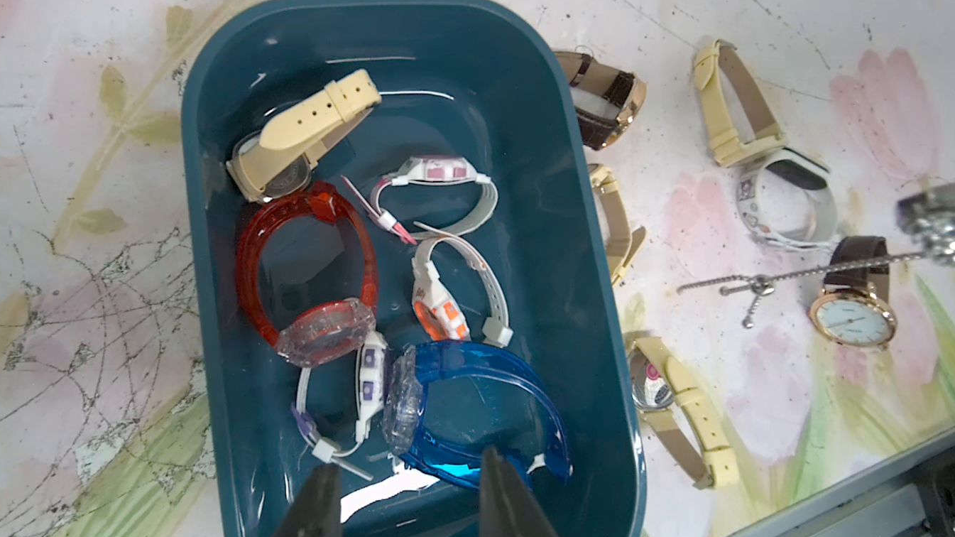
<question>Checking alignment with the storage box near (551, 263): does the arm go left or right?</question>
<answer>Right, no doubt.</answer>
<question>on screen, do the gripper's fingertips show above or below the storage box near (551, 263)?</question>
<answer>In the photo, the gripper's fingertips are below the storage box near (551, 263).</answer>
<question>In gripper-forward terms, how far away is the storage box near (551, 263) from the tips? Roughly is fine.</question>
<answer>Something like 0.14 meters.</answer>
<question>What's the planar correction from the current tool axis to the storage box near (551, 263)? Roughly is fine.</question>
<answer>Shift 0.07 meters to the right and 0.04 meters down.</answer>
